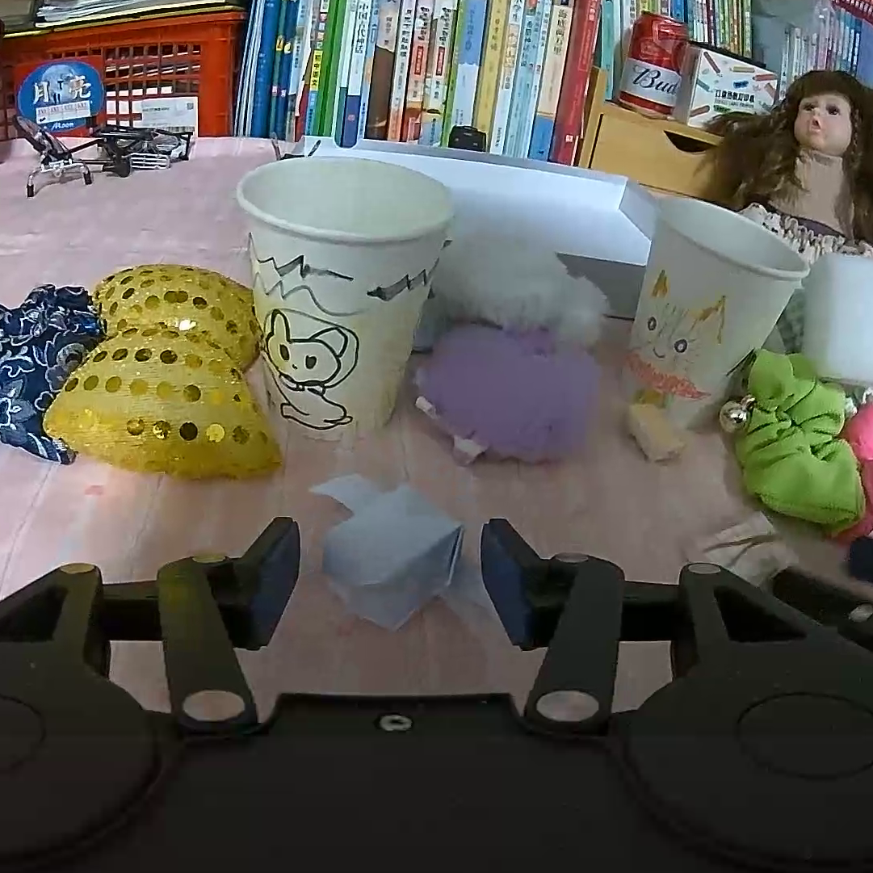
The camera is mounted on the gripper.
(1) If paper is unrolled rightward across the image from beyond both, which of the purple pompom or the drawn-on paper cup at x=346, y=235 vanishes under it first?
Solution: the drawn-on paper cup
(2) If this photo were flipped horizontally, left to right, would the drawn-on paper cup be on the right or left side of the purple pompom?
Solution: right
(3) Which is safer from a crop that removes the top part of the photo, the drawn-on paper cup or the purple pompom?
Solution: the purple pompom
